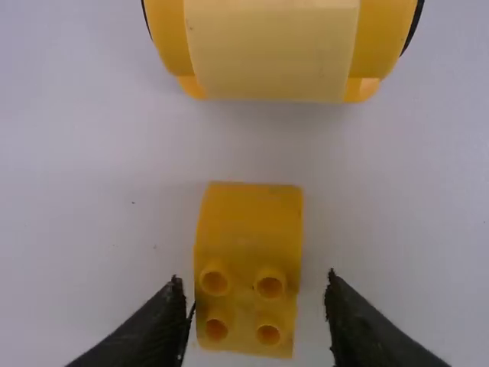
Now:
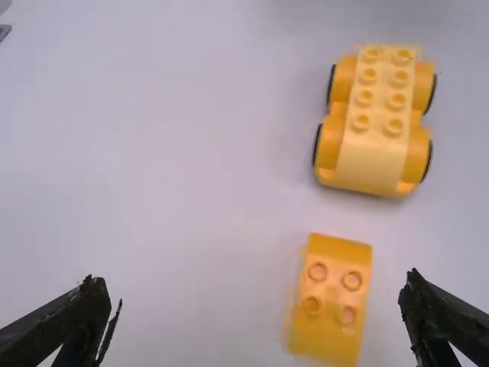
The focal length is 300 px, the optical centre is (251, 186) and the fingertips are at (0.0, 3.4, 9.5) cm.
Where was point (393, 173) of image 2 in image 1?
[333, 60]
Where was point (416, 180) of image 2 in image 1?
[386, 68]
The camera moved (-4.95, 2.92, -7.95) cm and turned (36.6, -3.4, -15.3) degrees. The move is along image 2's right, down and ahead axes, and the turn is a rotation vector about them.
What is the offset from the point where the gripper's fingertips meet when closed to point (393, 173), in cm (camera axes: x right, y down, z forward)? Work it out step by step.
In image 1: (333, 60)
Lens distortion: small
Without the rotation = (333, 60) rotated by (-36.6, 3.4, 15.3) degrees = (354, 286)
Disparity in y = 286 - 173 = 113 px
Pixels from centre = 286 - 186 = 100 px
Depth = (focal length * move down - pixels from centre * move ahead) / disparity = (300 * 2.92 - 100 * (-7.95)) / 113 = (876 - (-795)) / 113 = 1671 / 113 = 14.8 cm
Right of the camera = (x - centre x) * depth / focal length = (393 - 251) * 14.8 / 300 = 7.0 cm
Down from the camera = (y - centre y) * depth / focal length = (173 - 186) * 14.8 / 300 = -0.6 cm
From the fingertips = (right, down, depth) - fingertips = (7.0, -0.6, 14.8) - (0.0, 3.4, 9.5) = (7.0, -4.0, 5.3) cm
Would the fingertips close on that exact spot? no
